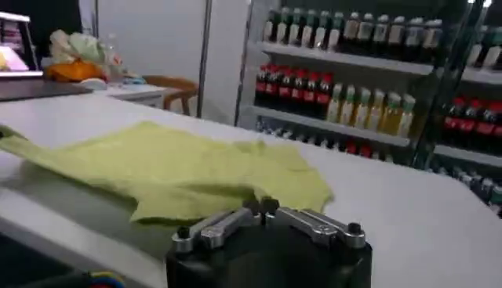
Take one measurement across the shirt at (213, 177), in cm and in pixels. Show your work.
Actual size ≈ 49.8 cm
Endpoints: (34, 163), (330, 187)
Size in pixels = √((330 − 34)² + (187 − 163)²) = 297 px
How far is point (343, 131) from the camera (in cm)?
139.2
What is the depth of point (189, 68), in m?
2.260
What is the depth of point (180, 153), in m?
0.564
